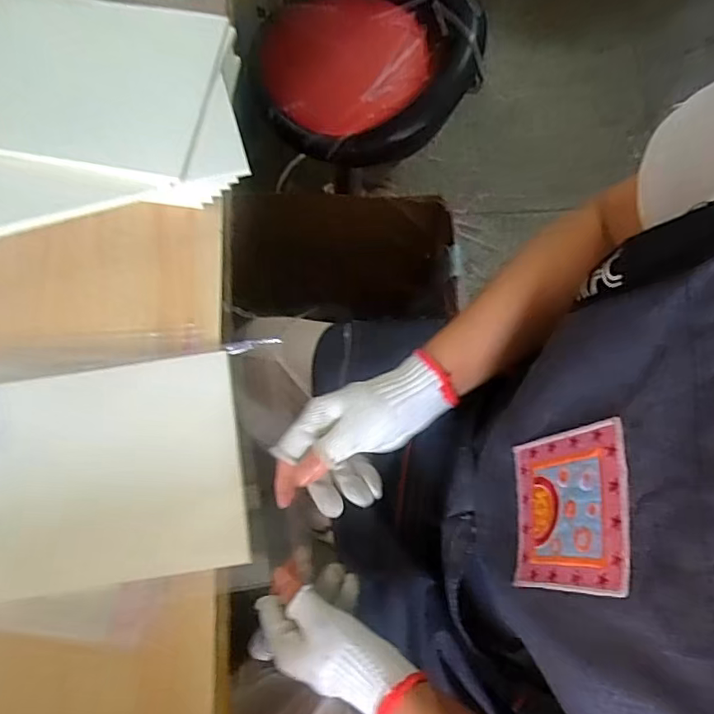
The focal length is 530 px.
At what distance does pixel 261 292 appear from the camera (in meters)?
1.177

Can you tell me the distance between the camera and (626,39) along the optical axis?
169.2 cm

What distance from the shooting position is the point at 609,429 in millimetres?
254

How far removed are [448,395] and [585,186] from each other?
1.380 meters

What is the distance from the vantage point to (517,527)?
0.303 meters

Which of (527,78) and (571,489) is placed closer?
(571,489)

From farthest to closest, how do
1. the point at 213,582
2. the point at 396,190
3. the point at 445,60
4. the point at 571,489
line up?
the point at 396,190, the point at 445,60, the point at 213,582, the point at 571,489

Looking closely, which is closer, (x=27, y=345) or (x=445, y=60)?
(x=27, y=345)

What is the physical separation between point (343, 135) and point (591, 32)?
118.7cm

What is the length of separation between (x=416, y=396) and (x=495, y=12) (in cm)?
159.9

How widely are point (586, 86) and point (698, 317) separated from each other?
1701mm

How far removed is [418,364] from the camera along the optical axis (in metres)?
0.403

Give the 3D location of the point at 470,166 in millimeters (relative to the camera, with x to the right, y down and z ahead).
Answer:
(315, -521, 1557)

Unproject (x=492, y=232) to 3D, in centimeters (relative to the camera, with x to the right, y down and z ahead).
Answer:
(36.9, -33.0, 150.4)

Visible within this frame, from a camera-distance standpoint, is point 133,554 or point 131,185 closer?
point 133,554

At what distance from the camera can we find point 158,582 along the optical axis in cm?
41.5

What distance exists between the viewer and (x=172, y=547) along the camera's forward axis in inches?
16.82

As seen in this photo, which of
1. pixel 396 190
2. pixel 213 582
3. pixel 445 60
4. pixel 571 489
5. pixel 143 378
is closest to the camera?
pixel 571 489

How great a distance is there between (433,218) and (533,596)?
76.8 cm

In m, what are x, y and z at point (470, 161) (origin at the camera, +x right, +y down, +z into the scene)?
(0.315, -0.536, 1.563)

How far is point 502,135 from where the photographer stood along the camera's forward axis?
1586mm

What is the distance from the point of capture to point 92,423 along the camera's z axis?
45.4 centimetres

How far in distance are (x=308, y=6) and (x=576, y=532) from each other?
0.970 metres
